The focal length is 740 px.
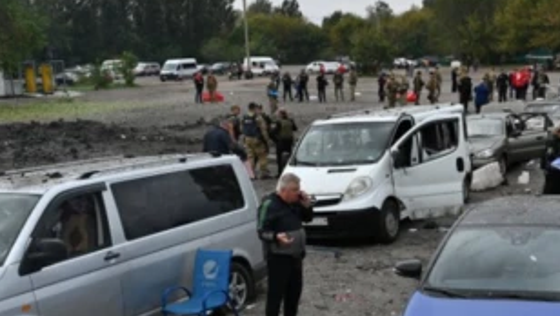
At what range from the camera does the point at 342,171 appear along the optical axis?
11.3 meters

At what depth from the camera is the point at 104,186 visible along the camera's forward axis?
7.27 metres

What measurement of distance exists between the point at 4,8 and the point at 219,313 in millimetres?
43967

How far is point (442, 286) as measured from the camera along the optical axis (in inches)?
215

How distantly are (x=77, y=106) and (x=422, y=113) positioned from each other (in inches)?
1351

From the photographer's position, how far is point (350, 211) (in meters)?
10.9

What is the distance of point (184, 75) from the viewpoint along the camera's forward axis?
71268mm

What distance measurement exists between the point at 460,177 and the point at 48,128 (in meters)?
20.2

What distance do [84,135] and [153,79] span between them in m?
54.3

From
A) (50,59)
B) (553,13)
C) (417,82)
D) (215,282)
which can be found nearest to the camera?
(215,282)

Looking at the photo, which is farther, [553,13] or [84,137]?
[553,13]

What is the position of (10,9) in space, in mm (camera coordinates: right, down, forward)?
(-16012, -8810, 48834)

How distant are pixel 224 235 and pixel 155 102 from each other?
119 ft

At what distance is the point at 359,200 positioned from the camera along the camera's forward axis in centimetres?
1095

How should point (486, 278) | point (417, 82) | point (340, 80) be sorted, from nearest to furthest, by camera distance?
point (486, 278)
point (417, 82)
point (340, 80)

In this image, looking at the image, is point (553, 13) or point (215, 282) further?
point (553, 13)

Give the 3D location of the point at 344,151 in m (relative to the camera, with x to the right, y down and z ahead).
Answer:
(1.03, -0.10, 11.87)

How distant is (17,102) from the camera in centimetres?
4843

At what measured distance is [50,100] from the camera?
49444 mm

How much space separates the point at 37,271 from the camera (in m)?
6.46

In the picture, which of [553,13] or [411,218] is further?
[553,13]

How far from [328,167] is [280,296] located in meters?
4.41

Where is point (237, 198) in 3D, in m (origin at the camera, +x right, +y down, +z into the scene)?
(-0.47, 0.47, 8.67)
